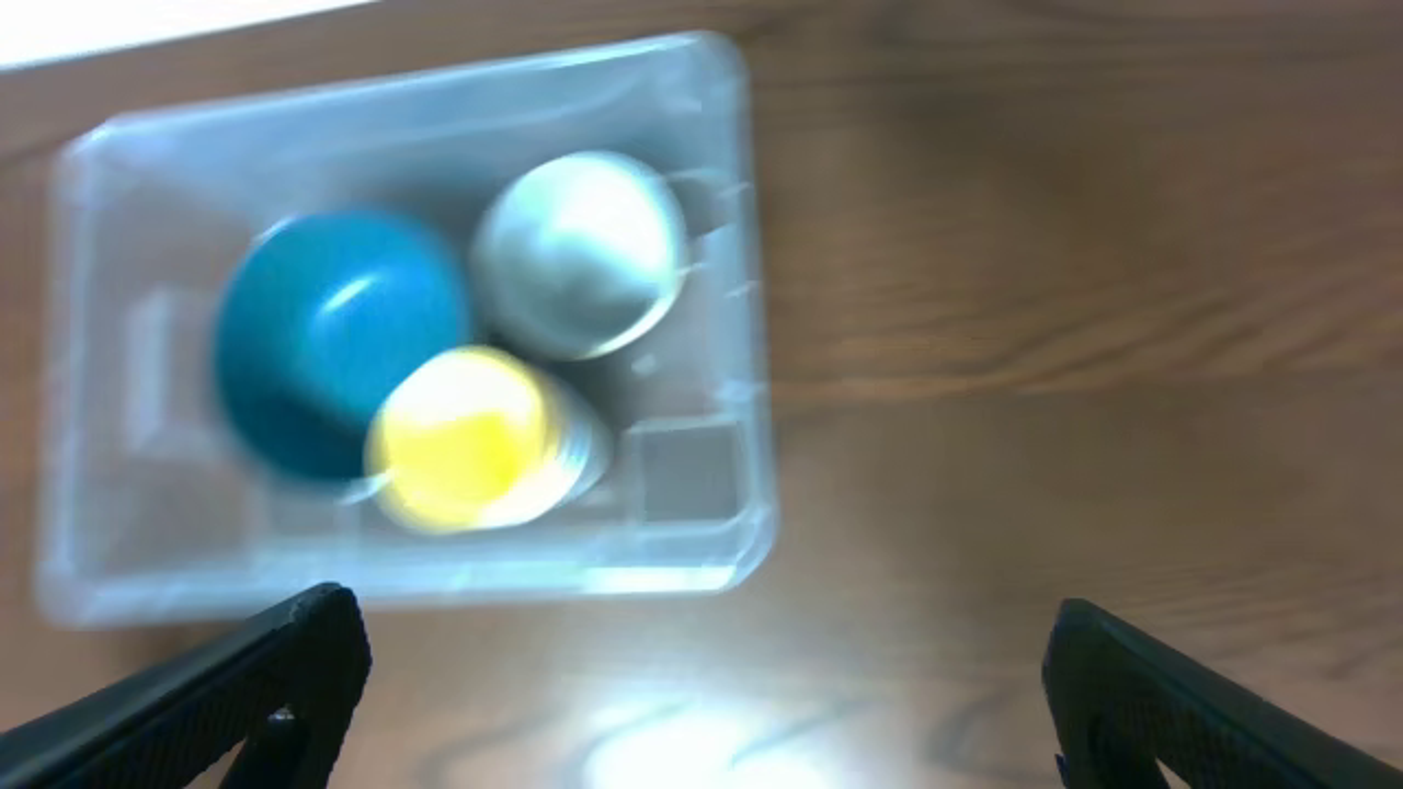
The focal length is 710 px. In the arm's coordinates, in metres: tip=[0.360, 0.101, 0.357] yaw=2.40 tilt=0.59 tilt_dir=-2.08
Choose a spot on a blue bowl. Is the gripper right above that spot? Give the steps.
Blue bowl: pixel (347, 307)
Where the gripper would land: (786, 527)
Error right in the picture ≈ -0.279 m
Error up in the picture ≈ 0.140 m
Picture right, in the arm's axes = (cos(yaw), sin(yaw)) = (cos(2.40), sin(2.40)) = (-0.737, 0.675)
Picture up, in the arm's axes = (-sin(yaw), cos(yaw)) = (-0.675, -0.737)
Move = error right * picture right + error up * picture up = -0.279 * (-0.737, 0.675) + 0.140 * (-0.675, -0.737) = (0.111, -0.292) m
New position = tip + move = (0.360, 0.101) + (0.111, -0.292) = (0.471, -0.191) m
Length of the move = sqrt(0.111^2 + (-0.292)^2) = 0.312 m
Lined up (within 0.02 m)? 0.312 >= 0.02, so no
